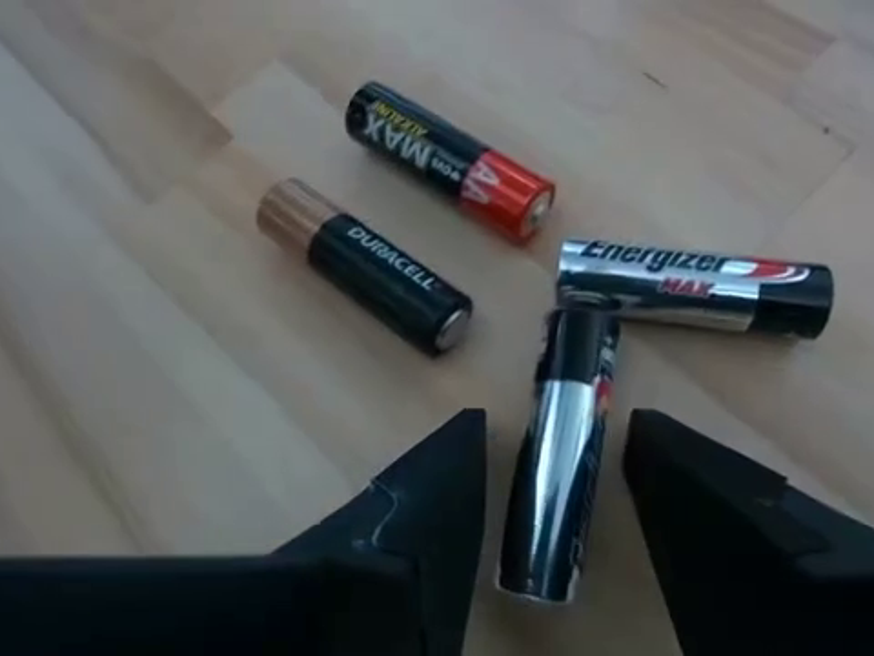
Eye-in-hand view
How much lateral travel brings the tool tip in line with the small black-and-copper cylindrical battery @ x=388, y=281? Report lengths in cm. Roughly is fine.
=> left: 3
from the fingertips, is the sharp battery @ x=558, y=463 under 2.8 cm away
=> Yes.
